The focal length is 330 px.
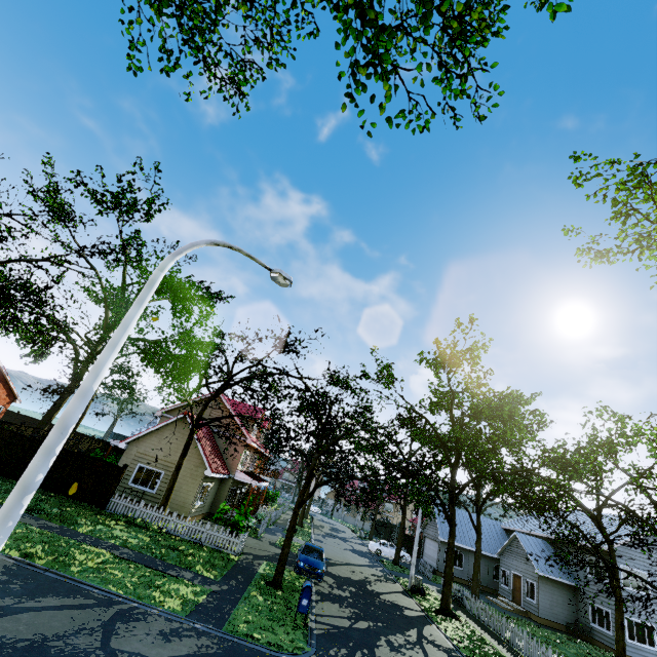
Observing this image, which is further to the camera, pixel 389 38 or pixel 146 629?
pixel 146 629

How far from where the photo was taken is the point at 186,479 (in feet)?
74.4

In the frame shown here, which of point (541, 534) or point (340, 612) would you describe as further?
point (541, 534)

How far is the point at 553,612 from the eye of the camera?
2548 cm

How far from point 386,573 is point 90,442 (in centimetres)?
3125

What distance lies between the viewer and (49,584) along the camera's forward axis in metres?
9.80

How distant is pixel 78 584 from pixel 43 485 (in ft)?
38.9

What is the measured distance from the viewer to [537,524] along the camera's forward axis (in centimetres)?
3394

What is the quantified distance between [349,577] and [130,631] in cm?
1735

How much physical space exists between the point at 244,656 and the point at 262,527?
18.0m

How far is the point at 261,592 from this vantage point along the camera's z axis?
14.3 meters

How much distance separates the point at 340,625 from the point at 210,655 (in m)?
6.92

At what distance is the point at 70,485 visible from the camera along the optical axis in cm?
1878

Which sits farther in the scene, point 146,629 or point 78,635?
point 146,629

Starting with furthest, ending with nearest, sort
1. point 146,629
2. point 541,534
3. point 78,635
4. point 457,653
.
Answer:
1. point 541,534
2. point 457,653
3. point 146,629
4. point 78,635

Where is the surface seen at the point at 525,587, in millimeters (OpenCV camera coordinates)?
(16485, 21736, 27547)

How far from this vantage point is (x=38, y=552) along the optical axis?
37.7ft

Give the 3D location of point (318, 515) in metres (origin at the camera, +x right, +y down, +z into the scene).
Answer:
(-1.86, 35.64, 62.50)

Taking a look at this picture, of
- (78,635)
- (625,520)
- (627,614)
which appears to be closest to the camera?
(78,635)

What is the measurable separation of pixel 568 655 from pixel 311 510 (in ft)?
189

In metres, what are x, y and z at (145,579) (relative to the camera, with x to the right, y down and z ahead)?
(-6.63, 9.08, 11.88)

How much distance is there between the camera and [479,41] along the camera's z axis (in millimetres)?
12266

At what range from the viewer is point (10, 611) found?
806 cm
